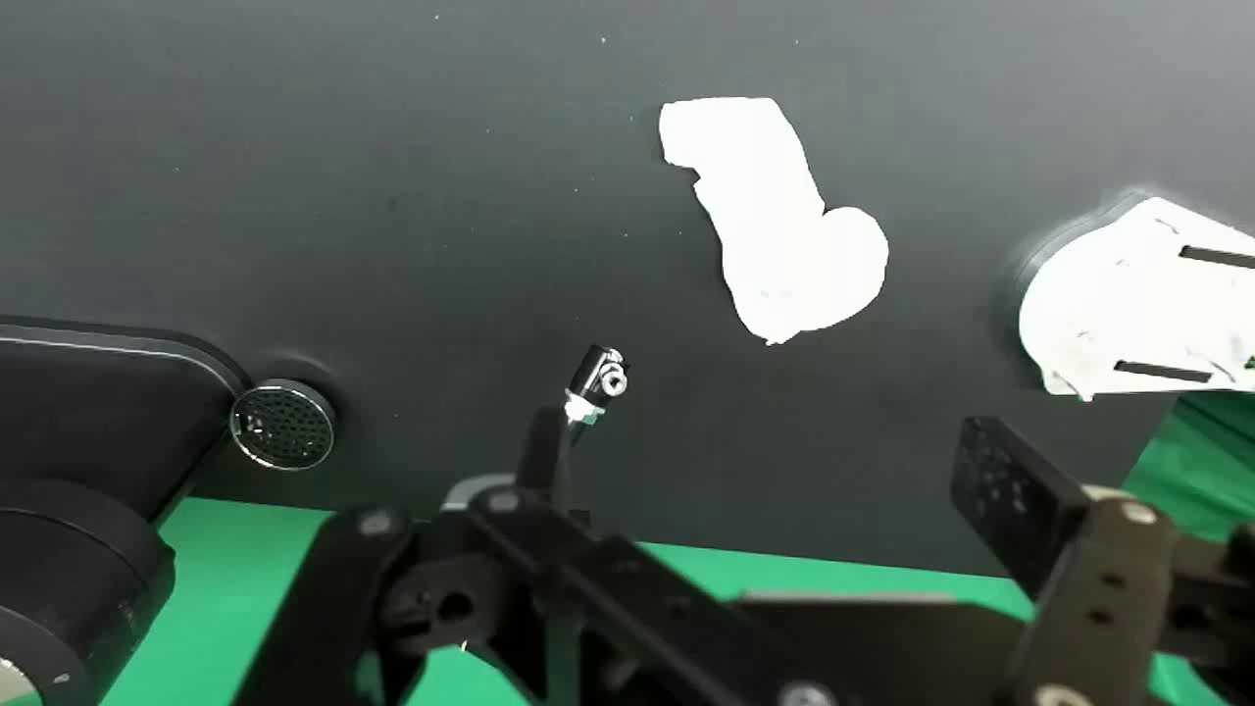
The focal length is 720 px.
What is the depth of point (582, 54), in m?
0.537
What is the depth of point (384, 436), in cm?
69.5
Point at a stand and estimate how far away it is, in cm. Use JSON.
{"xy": [593, 378], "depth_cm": 49.3}
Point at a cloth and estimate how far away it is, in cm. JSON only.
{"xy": [769, 225], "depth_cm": 60.4}
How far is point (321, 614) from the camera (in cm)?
8.9
